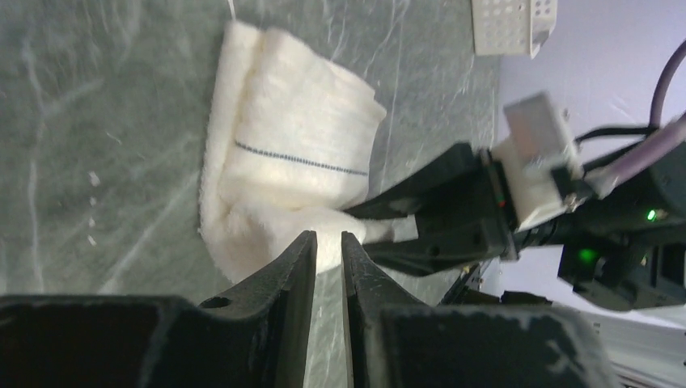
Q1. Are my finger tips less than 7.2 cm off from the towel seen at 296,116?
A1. Nope

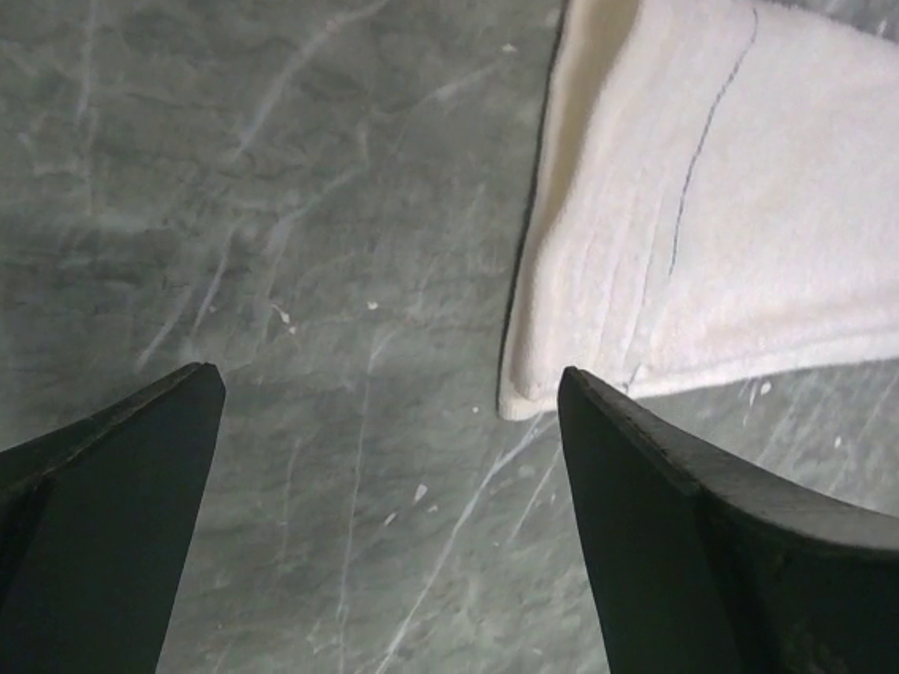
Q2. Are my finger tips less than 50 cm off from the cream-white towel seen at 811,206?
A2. Yep

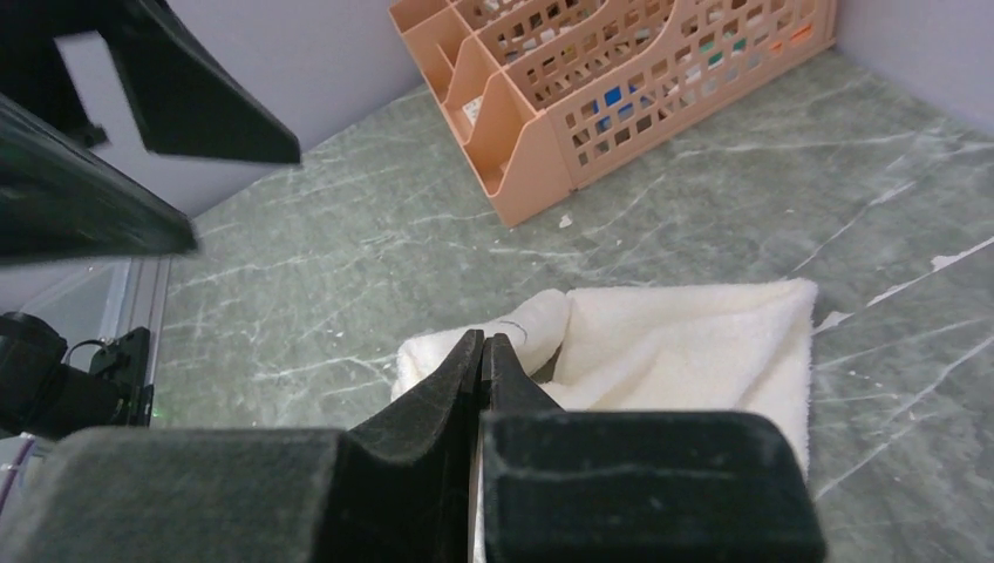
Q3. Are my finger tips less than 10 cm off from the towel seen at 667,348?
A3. Nope

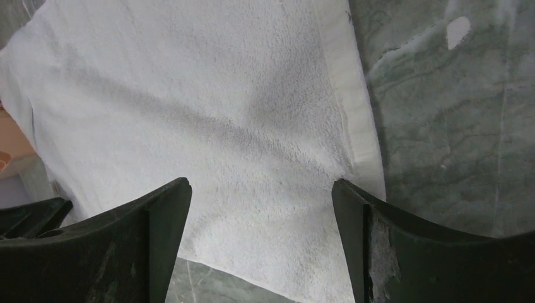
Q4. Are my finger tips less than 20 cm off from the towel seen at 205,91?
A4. Yep

